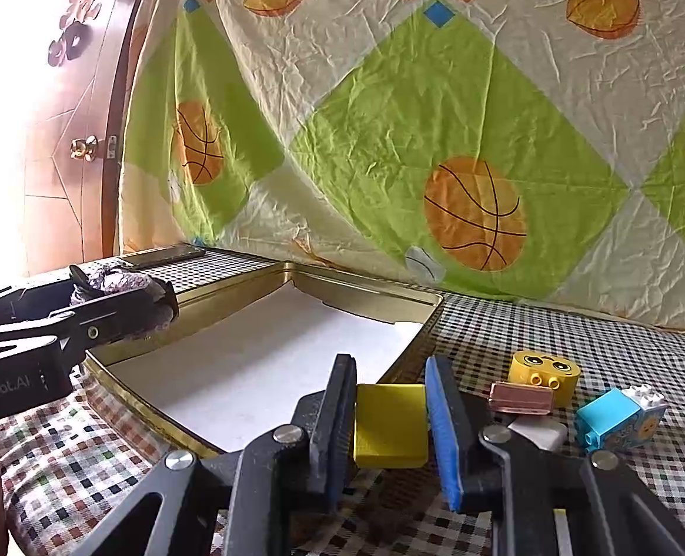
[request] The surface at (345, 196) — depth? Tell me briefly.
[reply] The depth of the surface at (345, 196) is 56.0cm.
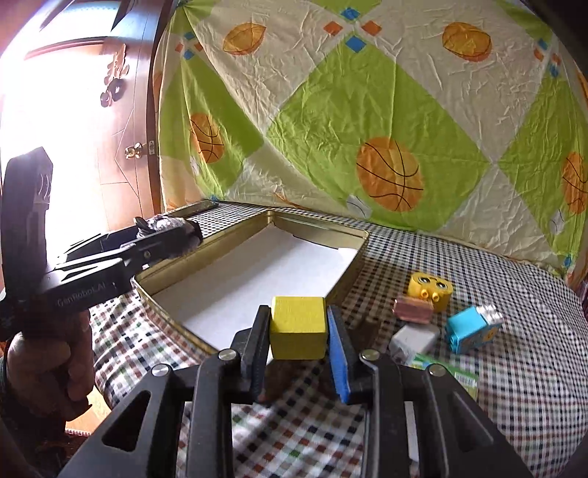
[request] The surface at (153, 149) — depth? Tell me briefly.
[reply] The depth of the surface at (153, 149) is 65.9cm.
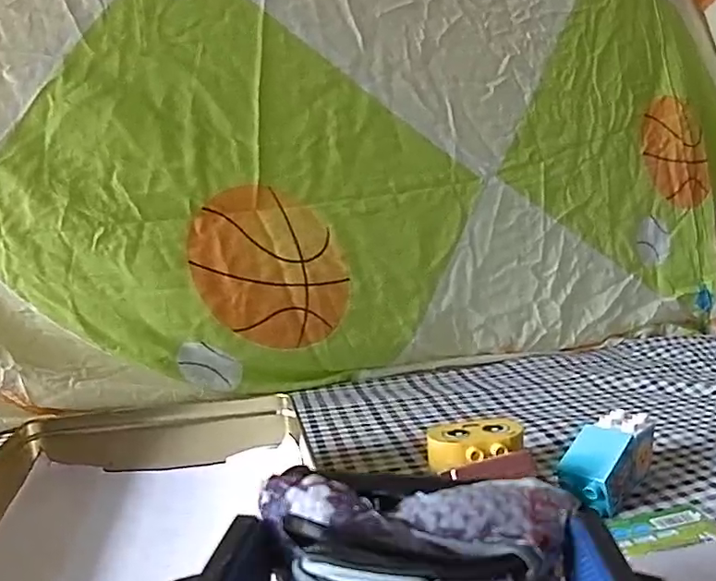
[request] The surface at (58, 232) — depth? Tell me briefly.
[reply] The depth of the surface at (58, 232) is 47.5cm.
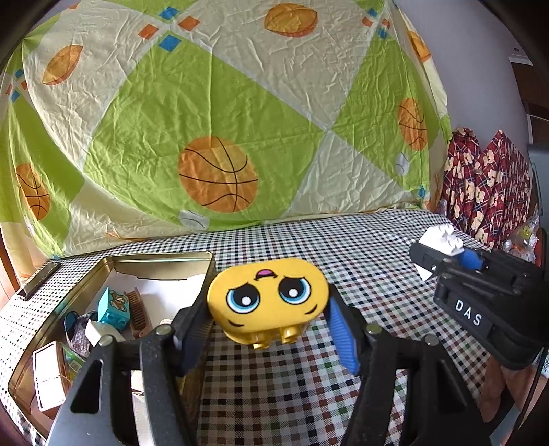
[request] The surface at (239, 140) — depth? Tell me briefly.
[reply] The depth of the surface at (239, 140) is 37.5cm.
